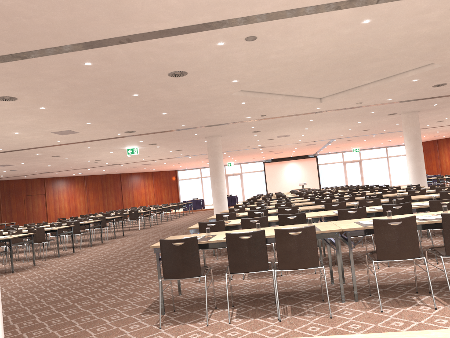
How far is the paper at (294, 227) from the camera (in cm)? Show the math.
Edges: (281, 228), (304, 226)
Physical span ≈ 29.4 cm
Apparent span = √((304 − 281)² + (228 − 226)²) = 23 px
Focal length ≈ 390 px
Depth = focal length × physical span / apparent span = 390 × 29.4 / 23 = 498.5 cm
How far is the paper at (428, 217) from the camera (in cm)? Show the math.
Edges: (416, 218), (441, 216)
Physical span ≈ 30.2 cm
Apparent span = √((441 − 416)² + (218 − 216)²) = 25 px
Depth = focal length × physical span / apparent span = 390 × 30.2 / 25 = 471.1 cm
